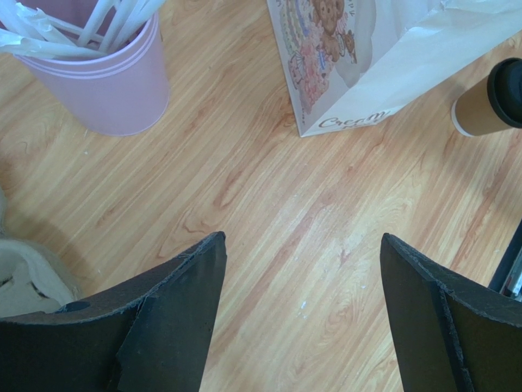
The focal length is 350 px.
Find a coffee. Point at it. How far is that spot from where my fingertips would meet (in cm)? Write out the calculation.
Where the fingertips would meet: pixel (302, 244), depth ≈ 14.9 cm
Coffee: pixel (478, 110), depth ≈ 45.5 cm
Forward = object depth - fingertip depth = 45.5 - 14.9 = 30.6 cm
Right of the fingertips ≈ 22.6 cm
Down from the fingertips ≈ -13.4 cm
Total distance = √(forward² + right² + down²) = √(30.6² + 22.6² + (-13.4)²) = 40.3 cm
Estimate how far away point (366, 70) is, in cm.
27.3
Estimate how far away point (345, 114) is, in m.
0.376
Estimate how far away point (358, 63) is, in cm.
28.1
